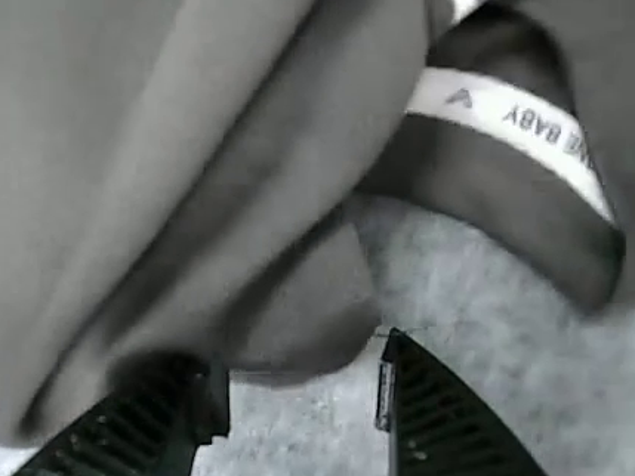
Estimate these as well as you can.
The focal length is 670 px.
Report the depth value at the point at [360, 221].
Answer:
0.147 m or so.
Let me know whether the point at [536, 255] is farther from the camera than 0.09 m. Answer yes or no.
Answer:
Yes
Find the distance between the point at [530, 198] and the camera.
Answer:
It's about 0.139 m away.
Checking: how far is the point at [632, 210] from my camera right now?
Answer:
The camera is 0.140 m from the point at [632, 210].
Estimate depth: the point at [475, 113].
Answer:
Roughly 0.135 m from the viewpoint.
I need the actual distance from the point at [360, 221] to the point at [536, 255], not the on-screen one.
Answer:
Approximately 0.037 m.
The point at [446, 339] to the point at [228, 470], how far?
Answer:
Estimated: 0.058 m.
